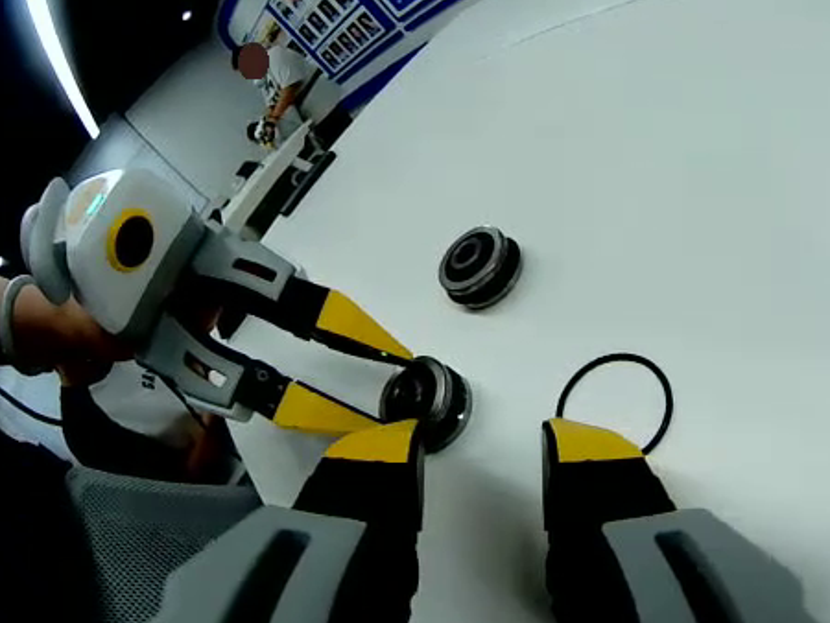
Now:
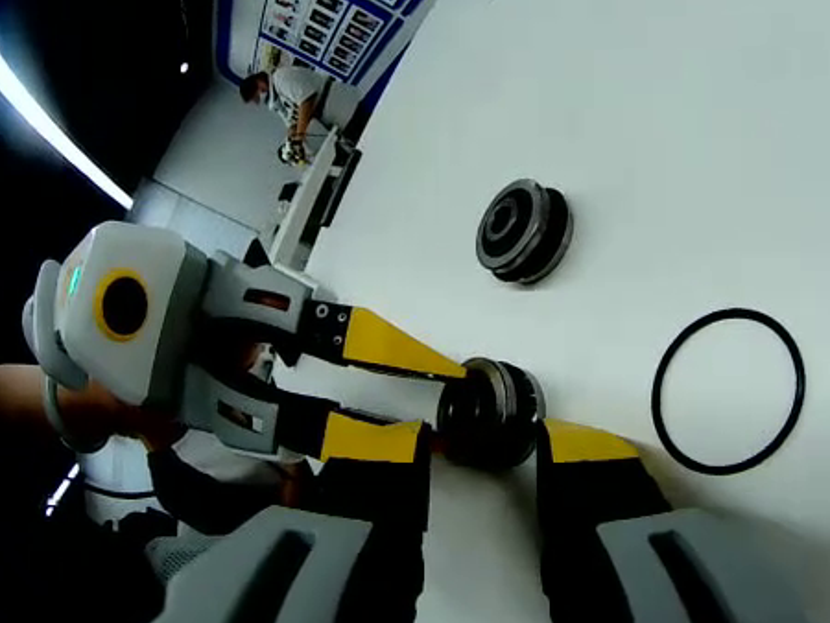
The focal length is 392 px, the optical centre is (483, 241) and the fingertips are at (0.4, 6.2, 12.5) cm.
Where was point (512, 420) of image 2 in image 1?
[447, 409]
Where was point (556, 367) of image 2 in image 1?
[484, 379]
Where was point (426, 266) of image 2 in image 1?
[386, 276]
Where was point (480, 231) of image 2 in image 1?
[445, 258]
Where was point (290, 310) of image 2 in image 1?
[275, 282]
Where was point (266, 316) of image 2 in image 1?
[251, 283]
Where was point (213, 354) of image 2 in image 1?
[186, 309]
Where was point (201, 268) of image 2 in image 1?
[200, 230]
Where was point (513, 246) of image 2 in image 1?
[471, 276]
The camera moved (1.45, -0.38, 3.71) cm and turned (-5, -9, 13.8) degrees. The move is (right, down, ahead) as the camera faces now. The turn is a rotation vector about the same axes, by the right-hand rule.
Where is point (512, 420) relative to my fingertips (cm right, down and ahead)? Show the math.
Match in image 1: (447, 409)
Lens distortion: small
Corrected for the turn = (447, 409) rotated by (5, 9, -13.8) degrees = (544, 367)
Disparity in y = 367 - 420 = -53 px
Pixels from centre = 367 - 241 = 126 px
Depth = (focal length · move down - pixels from centre · move ahead) / disparity = (392 · (-0.38) - 126 · 3.71) / (-53) = (-148.96 - 467.46) / (-53) = -616.42 / (-53) = 11.6 cm
Right of the camera ≈ 0.9 cm
Down from the camera ≈ 5.8 cm
From the fingertips = (right, down, depth) - fingertips = (0.9, 5.8, 11.6) - (0.4, 6.2, 12.5) = (0.5, -0.4, -0.9) cm
Would closing now pinch that exact spot? yes
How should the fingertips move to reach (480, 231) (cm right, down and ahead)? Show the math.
Match in image 1: (445, 258)
Lens distortion: small
Corrected for the turn = (445, 258) rotated by (5, 9, -13.8) degrees = (507, 225)
Disparity in x = 507 - 480 = 27 px
Pixels from centre = 507 - 483 = 24 px
Depth = (focal length · move right - pixels from centre · move ahead) / disparity = (392 · 1.45 - 24 · 3.71) / 27 = (568.4 - 89.04) / 27 = 479.36 / 27 = 17.8 cm
Right of the camera = (x - centre x) · depth / focal length = (480 - 483) · 17.8 / 392 = -0.1 cm
Down from the camera = (y - centre y) · depth / focal length = (231 - 241) · 17.8 / 392 = -0.5 cm
From the fingertips = (right, down, depth) - fingertips = (-0.1, -0.5, 17.8) - (0.4, 6.2, 12.5) = (-0.5, -6.7, 5.3) cm
Would closing now pinch that exact spot? no
